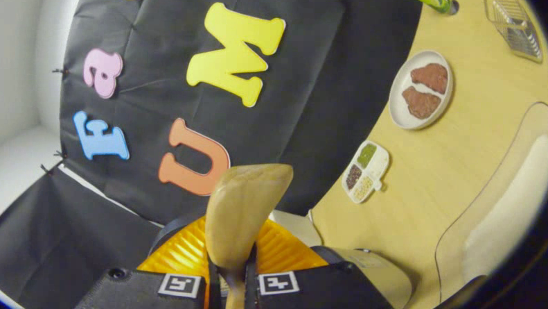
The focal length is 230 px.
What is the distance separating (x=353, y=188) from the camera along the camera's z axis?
0.608 m

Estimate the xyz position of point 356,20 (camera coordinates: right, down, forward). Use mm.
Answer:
(302, -467, 568)

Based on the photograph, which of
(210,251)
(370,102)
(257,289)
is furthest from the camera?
(370,102)

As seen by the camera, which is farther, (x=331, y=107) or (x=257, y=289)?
(x=331, y=107)

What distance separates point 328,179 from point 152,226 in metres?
0.704

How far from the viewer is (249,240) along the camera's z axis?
0.300 feet

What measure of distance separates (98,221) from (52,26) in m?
1.396

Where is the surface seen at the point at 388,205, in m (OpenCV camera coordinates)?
(0.266, 0.139, 0.449)

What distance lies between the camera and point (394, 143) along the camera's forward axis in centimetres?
52.5

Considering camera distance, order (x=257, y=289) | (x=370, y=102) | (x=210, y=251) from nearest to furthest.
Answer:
(x=257, y=289)
(x=210, y=251)
(x=370, y=102)

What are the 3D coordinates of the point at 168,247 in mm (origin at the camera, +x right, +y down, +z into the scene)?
(-48, 54, 92)

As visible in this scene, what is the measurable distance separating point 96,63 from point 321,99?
3.089 ft

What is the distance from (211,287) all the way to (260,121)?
689mm

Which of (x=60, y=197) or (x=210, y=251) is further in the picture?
(x=60, y=197)

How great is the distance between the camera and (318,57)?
2.122ft

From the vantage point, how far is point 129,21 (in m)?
0.592

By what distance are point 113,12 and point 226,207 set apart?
41.43 inches

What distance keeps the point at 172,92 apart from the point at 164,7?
38.9cm

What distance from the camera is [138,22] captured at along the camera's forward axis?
1.955 ft

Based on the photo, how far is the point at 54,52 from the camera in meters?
0.673

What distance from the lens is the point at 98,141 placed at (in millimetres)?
723

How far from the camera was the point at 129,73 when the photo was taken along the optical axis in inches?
26.67

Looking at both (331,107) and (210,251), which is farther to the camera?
(331,107)
